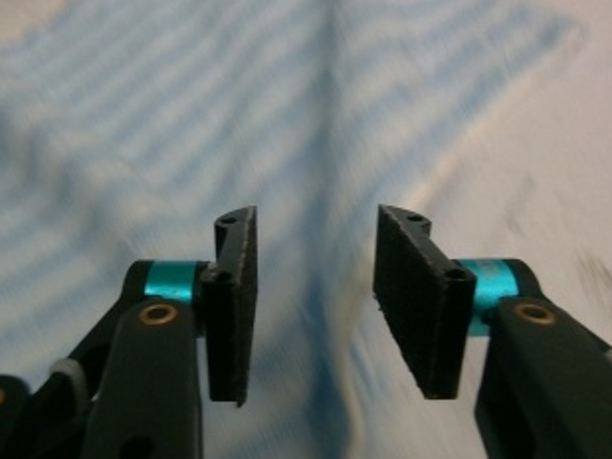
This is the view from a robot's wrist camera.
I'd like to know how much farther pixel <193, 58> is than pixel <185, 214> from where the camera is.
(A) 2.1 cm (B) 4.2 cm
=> B
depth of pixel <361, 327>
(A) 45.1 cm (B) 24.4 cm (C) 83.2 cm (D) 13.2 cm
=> D
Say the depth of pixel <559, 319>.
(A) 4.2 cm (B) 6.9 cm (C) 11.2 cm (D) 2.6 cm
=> B
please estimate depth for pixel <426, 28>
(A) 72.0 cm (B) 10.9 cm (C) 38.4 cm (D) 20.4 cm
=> D
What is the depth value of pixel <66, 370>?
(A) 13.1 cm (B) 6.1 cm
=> B
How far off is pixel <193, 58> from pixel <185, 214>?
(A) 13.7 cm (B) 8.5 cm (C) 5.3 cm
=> B
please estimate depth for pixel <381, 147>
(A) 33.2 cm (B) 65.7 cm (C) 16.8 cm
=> C
